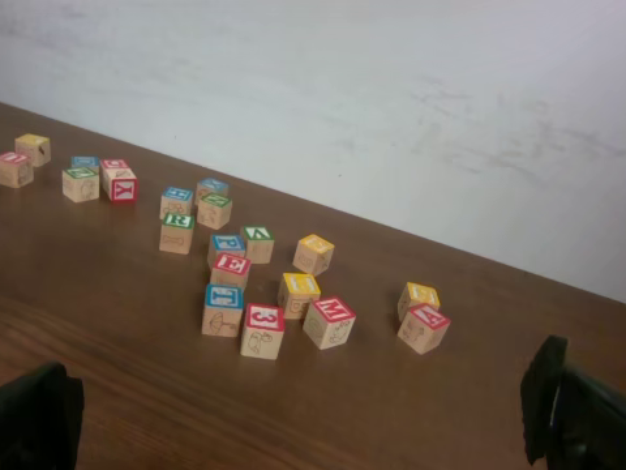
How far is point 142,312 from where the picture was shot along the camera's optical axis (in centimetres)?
34.6

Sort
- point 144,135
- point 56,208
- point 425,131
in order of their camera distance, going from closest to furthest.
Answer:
point 56,208 < point 425,131 < point 144,135

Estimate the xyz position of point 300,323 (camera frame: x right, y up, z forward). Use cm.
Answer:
(-1.2, -8.1, 38.9)

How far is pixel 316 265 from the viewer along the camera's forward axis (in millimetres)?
458

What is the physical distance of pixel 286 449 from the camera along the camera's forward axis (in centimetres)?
27.3

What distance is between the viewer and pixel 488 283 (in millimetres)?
552

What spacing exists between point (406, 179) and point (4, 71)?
683 millimetres

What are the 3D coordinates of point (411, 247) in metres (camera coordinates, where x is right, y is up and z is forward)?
(0.133, -0.017, 0.588)

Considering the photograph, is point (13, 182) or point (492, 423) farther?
point (13, 182)

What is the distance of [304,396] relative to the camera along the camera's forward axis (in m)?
0.316

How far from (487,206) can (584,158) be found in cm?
12.2

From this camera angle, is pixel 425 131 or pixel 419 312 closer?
pixel 419 312

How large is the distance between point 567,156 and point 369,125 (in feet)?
0.800

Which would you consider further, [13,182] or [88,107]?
[88,107]

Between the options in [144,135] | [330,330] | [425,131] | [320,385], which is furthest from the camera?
[144,135]

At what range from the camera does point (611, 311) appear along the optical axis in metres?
0.572

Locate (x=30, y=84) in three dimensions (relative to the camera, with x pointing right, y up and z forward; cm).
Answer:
(-47.4, 25.3, 67.0)

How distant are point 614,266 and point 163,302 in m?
0.572

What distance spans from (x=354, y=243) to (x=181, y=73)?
35.2cm

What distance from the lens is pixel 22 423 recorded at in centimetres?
7.0

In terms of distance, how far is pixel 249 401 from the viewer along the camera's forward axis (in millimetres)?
298

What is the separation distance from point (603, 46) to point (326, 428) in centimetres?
49.7

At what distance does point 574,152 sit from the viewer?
1.754ft
